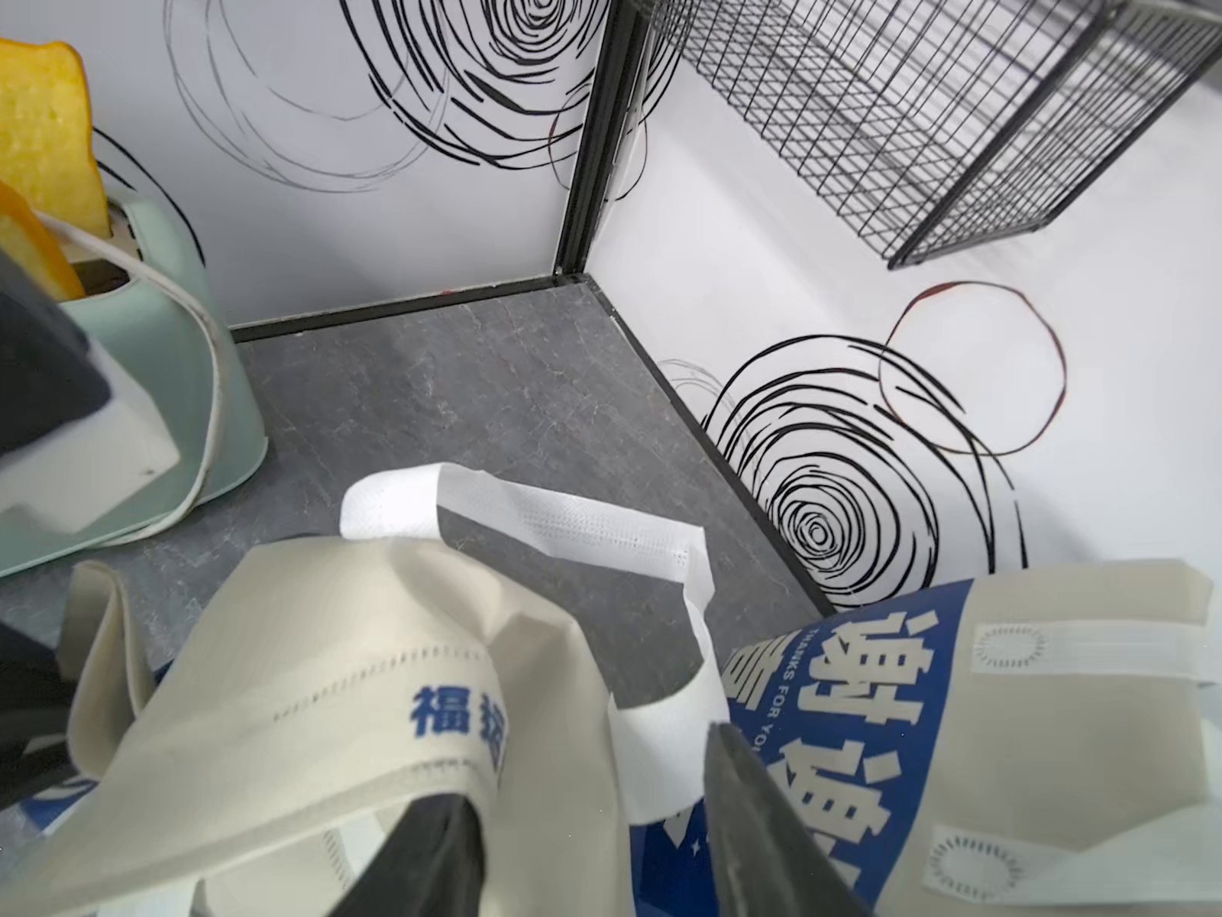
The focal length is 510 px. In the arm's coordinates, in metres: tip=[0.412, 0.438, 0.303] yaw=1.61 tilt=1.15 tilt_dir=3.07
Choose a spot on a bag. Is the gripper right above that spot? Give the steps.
Bag: pixel (993, 759)
Where the gripper would land: (480, 850)
Error right in the image ~ 0.173 m
Error up in the image ~ 0.020 m
Image right, in the arm's axes = (cos(yaw), sin(yaw)) = (cos(1.61), sin(1.61)) = (-0.039, 0.999)
Image up, in the arm's axes = (-sin(yaw), cos(yaw)) = (-0.999, -0.039)
Move = error right * image right + error up * image up = 0.173 * (-0.039, 0.999) + 0.020 * (-0.999, -0.039) = (-0.027, 0.172) m
Goal = tip + move = (0.412, 0.438) + (-0.027, 0.172) = (0.385, 0.610) m
Length of the move = sqrt((-0.027)**2 + 0.172**2) = 0.174 m
Lined up (within 0.02 m)? 0.174 >= 0.02, so no
